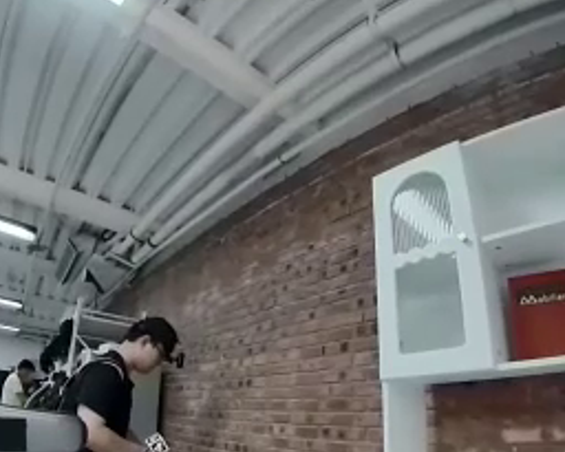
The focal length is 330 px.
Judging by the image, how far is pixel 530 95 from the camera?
3.777 ft

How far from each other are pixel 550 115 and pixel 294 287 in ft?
4.344

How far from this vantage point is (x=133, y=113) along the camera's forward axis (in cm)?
238.7

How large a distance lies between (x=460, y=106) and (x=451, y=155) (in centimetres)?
66.6

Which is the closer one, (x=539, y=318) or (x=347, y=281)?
(x=539, y=318)

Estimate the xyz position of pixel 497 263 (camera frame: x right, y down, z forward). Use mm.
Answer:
(602, 79, 822)

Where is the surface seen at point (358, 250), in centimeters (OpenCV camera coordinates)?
(33.7, 10.1, 147.4)

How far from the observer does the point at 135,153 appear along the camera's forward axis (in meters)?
2.731

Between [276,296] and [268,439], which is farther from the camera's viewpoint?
[276,296]

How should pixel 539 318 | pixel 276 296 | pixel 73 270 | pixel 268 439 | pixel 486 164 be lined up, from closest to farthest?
pixel 539 318
pixel 486 164
pixel 268 439
pixel 276 296
pixel 73 270

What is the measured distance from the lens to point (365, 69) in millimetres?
1494

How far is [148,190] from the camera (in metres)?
3.112

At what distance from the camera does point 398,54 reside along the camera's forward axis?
4.492ft

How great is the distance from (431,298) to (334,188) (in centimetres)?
109.3

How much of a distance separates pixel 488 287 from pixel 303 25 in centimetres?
165.7

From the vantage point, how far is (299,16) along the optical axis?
5.568 feet

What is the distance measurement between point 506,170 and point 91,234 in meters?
3.984

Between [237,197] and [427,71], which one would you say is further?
[237,197]

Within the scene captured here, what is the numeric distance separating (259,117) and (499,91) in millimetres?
1140

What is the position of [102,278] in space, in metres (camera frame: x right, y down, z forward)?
(-2.186, 0.542, 3.909)

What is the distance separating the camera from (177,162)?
2.771m

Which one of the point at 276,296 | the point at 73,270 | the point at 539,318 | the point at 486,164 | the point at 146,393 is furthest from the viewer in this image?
the point at 73,270

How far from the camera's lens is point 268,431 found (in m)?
1.434
